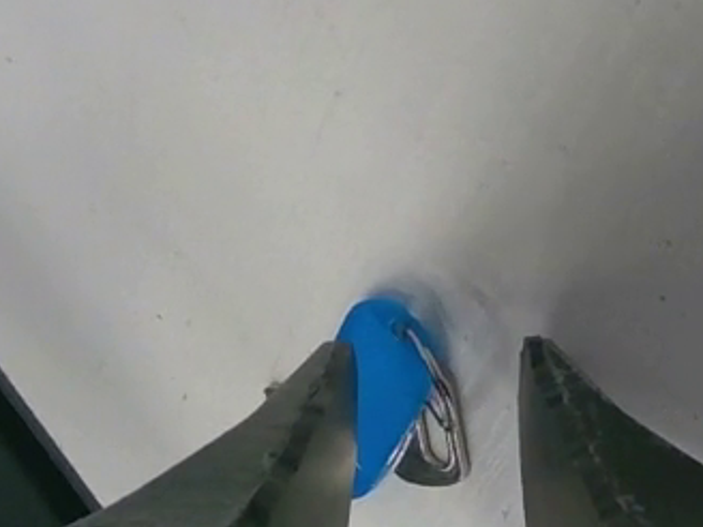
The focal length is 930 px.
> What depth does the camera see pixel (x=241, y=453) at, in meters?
0.099 meters.
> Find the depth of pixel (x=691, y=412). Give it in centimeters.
13.1 centimeters.
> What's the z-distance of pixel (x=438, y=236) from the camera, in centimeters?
15.7 centimeters.
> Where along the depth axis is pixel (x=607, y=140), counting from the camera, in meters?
0.130 meters.
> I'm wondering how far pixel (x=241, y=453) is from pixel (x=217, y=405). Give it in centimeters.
11.9 centimeters.
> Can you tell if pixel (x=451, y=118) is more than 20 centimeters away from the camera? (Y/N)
N.
